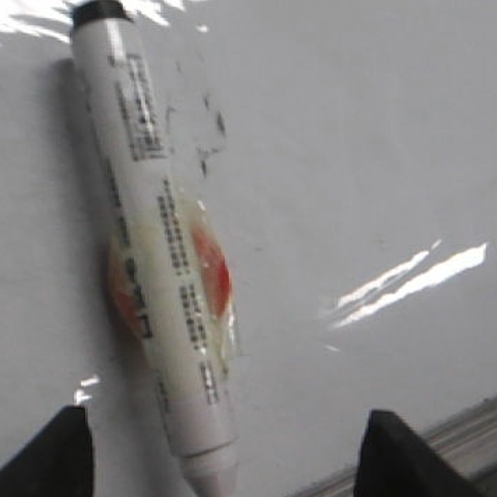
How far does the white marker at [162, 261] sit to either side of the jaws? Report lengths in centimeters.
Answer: 1.4 cm left
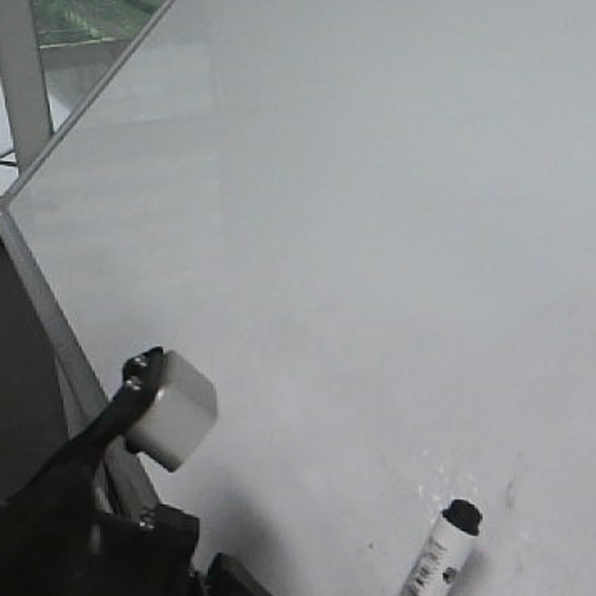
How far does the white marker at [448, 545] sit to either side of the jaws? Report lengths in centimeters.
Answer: 2.5 cm right
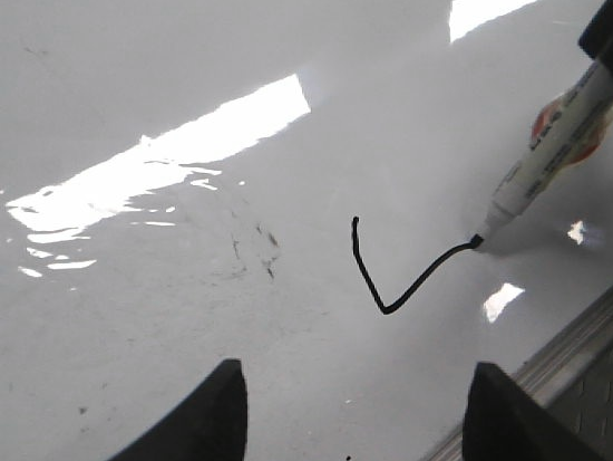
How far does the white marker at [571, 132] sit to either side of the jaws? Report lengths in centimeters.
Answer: 8.6 cm right
